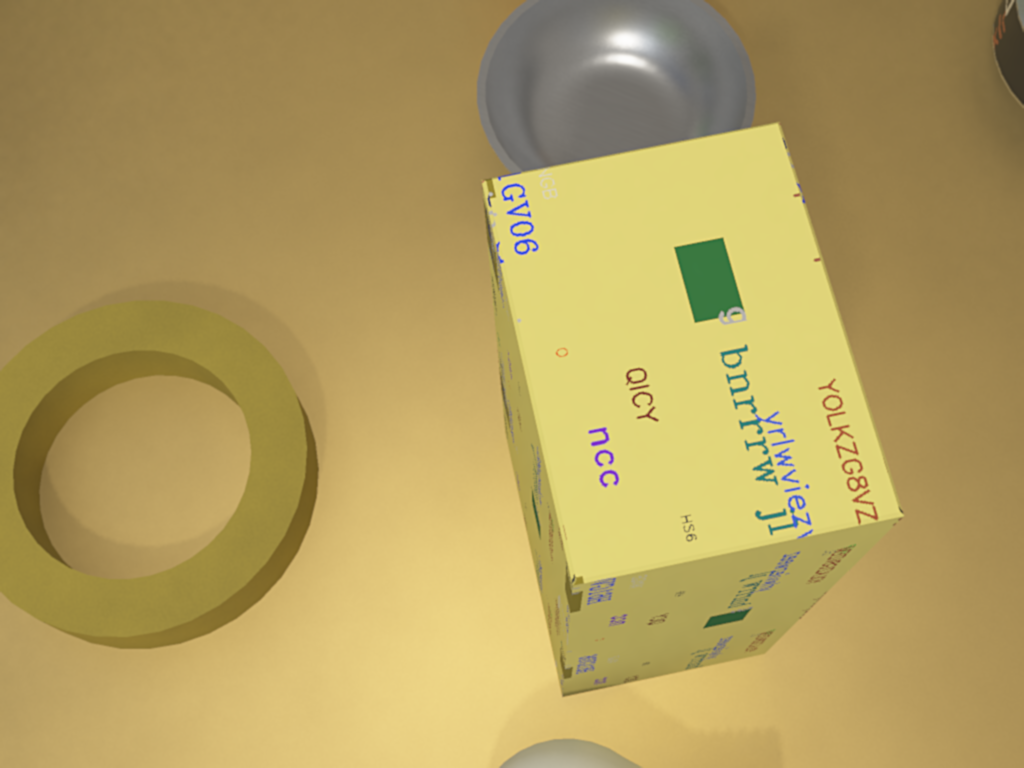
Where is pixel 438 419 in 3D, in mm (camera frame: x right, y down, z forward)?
(-25, 12, 456)

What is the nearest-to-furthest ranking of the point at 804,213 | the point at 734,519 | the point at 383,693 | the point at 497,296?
the point at 734,519, the point at 804,213, the point at 497,296, the point at 383,693

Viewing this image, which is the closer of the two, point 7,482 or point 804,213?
point 804,213

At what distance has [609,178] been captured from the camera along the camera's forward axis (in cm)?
28.6

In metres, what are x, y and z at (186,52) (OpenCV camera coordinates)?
(-0.123, -0.125, 0.508)

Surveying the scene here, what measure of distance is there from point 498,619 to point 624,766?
73mm

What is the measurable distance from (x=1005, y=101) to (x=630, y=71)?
0.138m

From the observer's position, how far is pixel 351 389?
46.1 centimetres

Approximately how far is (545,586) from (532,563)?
58 millimetres

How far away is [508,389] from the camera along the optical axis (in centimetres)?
36.2

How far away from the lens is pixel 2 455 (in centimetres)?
43.0

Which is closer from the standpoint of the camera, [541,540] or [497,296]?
[497,296]

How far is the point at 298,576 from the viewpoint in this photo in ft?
1.440

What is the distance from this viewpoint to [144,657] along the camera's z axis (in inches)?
16.98

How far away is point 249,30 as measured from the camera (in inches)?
20.12

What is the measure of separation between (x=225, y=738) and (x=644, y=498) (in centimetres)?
21.7

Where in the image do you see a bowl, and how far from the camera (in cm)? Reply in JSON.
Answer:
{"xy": [610, 79], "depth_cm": 49.5}

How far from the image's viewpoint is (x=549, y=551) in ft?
1.046
